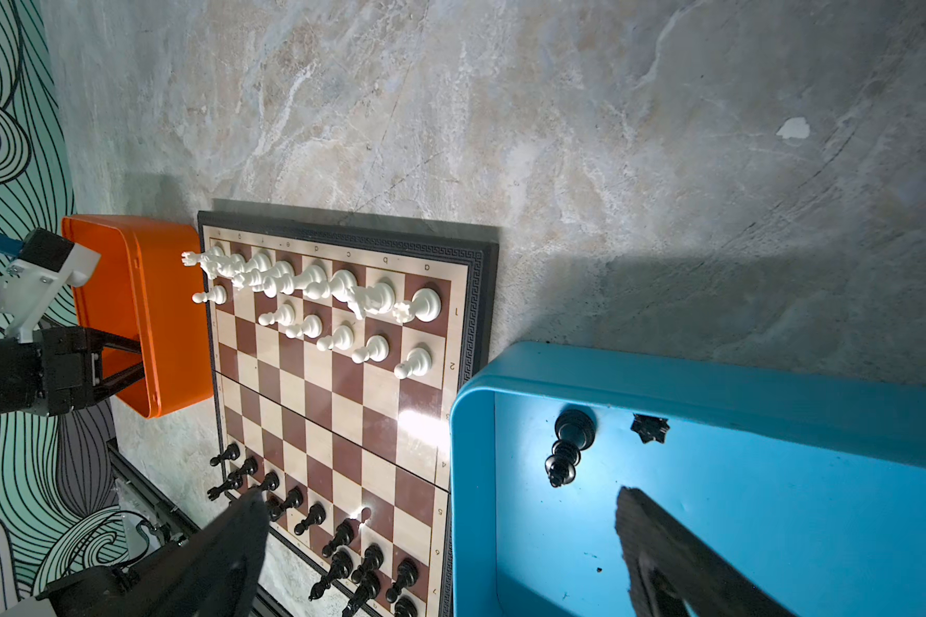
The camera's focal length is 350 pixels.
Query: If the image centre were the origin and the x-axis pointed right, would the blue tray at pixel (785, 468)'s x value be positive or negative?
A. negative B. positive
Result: B
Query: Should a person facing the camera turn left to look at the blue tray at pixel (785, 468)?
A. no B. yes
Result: B
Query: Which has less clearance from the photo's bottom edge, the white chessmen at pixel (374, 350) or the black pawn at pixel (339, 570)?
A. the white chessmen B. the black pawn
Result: B
